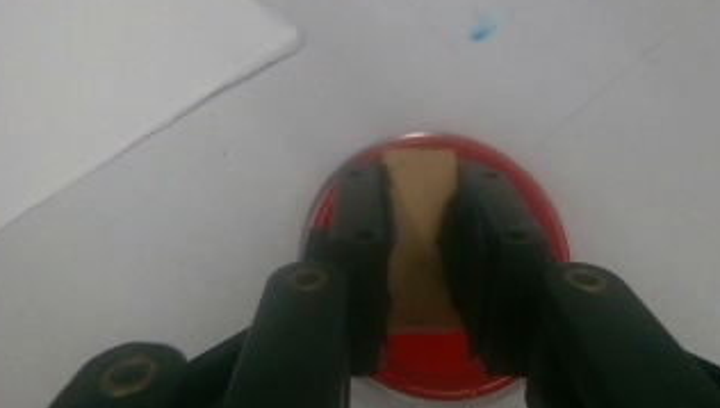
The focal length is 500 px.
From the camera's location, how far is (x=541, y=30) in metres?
0.185

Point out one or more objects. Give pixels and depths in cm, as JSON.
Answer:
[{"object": "tan wooden block", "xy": [418, 247], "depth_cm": 9.3}]

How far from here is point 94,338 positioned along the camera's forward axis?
0.142 meters

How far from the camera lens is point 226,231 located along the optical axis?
15.3 centimetres

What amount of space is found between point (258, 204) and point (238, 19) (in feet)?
0.229

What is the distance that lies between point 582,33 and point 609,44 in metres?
0.011

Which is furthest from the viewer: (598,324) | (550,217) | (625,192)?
(625,192)

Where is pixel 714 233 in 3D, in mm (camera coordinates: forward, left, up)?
(164, -121, -10)

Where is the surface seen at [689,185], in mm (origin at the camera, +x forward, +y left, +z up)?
(169, -116, 6)

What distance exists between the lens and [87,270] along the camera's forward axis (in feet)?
0.483

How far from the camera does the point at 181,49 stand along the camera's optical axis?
6.73 inches

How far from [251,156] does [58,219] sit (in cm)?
6.0

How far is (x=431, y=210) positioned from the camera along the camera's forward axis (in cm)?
9.5

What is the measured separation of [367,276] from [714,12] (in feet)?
0.676

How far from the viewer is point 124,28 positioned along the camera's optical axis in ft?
0.565

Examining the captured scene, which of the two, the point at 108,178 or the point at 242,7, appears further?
the point at 242,7

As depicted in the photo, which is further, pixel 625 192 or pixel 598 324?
pixel 625 192

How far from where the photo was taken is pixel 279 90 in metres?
0.169
